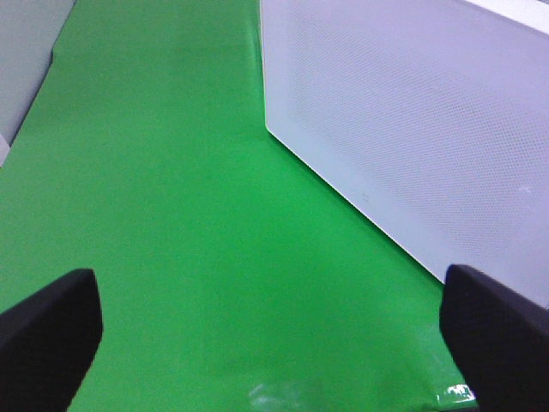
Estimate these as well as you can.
> please estimate depth for pixel (x=81, y=43)
765mm
> From this vantage point, how far off is pixel (x=350, y=141)?
422mm
> Distance of the white panel at (x=412, y=129) from the lens?
345mm
